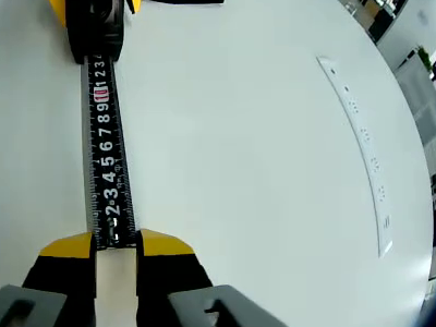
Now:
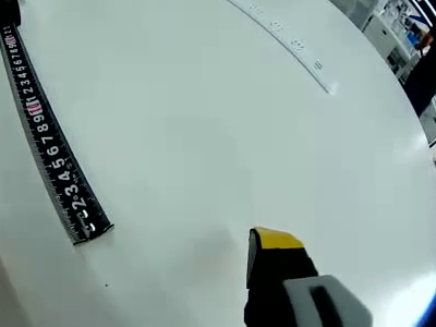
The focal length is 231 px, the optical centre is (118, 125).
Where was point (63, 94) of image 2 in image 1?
[150, 209]
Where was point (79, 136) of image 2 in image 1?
hidden
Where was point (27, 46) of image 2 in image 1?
[119, 102]
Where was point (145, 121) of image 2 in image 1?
[226, 274]
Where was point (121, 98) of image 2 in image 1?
[214, 238]
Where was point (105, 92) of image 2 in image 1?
[200, 224]
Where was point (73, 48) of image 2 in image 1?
[179, 135]
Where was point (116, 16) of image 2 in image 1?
[237, 98]
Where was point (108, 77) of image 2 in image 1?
[209, 203]
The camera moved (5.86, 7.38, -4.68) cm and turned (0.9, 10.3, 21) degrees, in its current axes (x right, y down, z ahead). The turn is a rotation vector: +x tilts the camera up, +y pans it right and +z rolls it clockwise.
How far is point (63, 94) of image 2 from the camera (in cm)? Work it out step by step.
Same point in image 1: (150, 209)
Lens distortion: too large to triangulate
Estimated depth ~ 18.5 cm
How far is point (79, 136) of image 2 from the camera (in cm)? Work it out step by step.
Same point in image 1: hidden, so can't triangulate
Estimated depth ~ 16.6 cm
